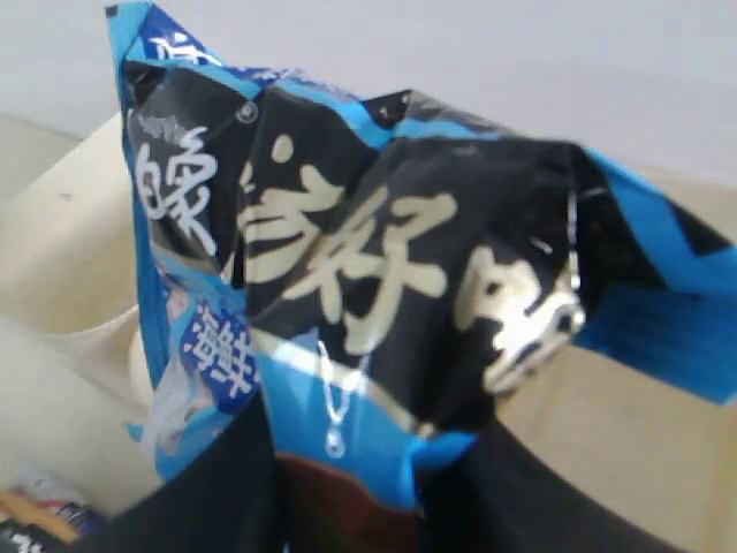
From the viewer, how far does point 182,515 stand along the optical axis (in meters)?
0.065

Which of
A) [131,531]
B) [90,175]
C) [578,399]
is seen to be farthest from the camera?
[90,175]

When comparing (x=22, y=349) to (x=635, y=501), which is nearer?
(x=635, y=501)

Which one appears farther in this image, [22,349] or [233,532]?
[22,349]

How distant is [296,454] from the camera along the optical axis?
7.4cm

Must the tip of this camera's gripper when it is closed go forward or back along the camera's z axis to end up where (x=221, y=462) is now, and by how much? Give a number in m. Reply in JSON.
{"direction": "back", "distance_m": 0.042}

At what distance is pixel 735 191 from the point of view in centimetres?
31.2

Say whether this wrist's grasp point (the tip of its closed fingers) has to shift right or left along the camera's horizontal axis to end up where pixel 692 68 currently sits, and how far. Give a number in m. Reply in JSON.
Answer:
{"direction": "right", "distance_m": 0.159}

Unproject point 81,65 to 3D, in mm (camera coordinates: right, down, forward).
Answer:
(-316, -208, 634)

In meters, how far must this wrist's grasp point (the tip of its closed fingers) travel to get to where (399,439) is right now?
0.054

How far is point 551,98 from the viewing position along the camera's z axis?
33.5cm

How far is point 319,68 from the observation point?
1.393 ft

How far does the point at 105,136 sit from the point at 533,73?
39.6cm

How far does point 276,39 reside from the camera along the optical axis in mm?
429

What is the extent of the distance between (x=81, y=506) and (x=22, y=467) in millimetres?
129

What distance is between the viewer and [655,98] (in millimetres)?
301

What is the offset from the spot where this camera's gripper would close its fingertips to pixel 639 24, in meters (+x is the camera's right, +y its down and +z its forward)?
(0.132, -0.142, 0.156)

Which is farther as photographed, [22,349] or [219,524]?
[22,349]

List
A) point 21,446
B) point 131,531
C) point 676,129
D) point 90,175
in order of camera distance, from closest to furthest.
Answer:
1. point 131,531
2. point 676,129
3. point 21,446
4. point 90,175

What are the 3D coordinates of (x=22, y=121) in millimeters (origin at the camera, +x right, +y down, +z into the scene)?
(-510, -194, 848)

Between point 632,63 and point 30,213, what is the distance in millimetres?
495

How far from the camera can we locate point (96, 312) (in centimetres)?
51.0

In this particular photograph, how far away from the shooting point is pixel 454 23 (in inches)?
13.11

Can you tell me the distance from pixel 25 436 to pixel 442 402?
1.723 feet

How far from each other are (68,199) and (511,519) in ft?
1.812

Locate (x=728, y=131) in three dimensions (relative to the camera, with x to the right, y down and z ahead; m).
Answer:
(0.186, -0.062, 0.295)
